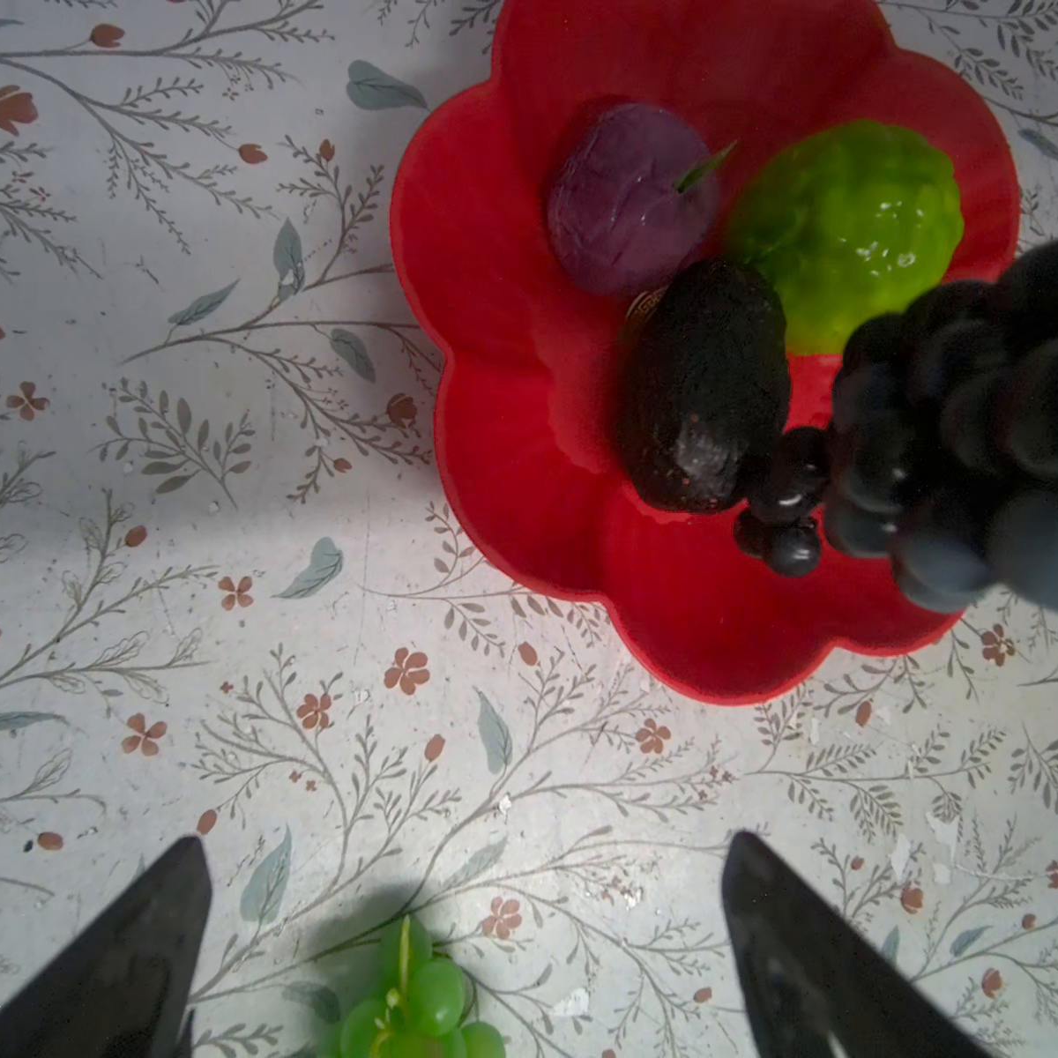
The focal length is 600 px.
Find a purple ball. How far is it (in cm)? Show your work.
Location: (629, 229)
Edges: (569, 158), (695, 250)
Size in pixels = sqrt((695 - 569)**2 + (250 - 158)**2) = 156 px
Actual size ~ 5.3 cm
Distance = focal length * actual size / size in pixels = 600 * 5.3 / 156 = 20.4 cm
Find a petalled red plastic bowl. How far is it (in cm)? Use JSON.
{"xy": [764, 71], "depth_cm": 23.6}
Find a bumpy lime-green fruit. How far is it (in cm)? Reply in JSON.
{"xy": [846, 214], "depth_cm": 19.6}
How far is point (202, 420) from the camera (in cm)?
21.6
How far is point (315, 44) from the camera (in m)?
0.230
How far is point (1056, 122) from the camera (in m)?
0.304
